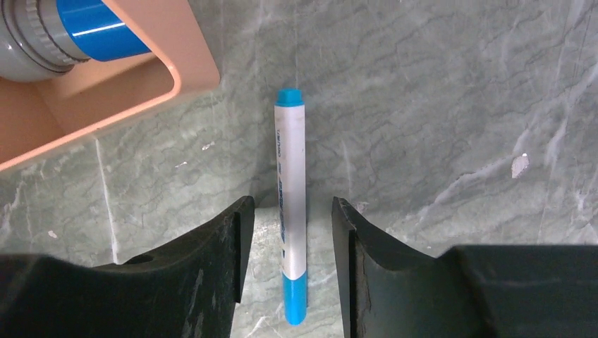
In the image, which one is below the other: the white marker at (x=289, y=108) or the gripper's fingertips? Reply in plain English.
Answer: The gripper's fingertips appear below the white marker at (x=289, y=108) in the image.
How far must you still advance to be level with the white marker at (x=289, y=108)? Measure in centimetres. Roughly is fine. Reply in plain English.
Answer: The white marker at (x=289, y=108) lies ahead of the gripper tips, along the gripper axis, by 2 centimetres.
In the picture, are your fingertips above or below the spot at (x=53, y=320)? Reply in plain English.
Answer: In the picture, the fingertips are above the spot at (x=53, y=320).
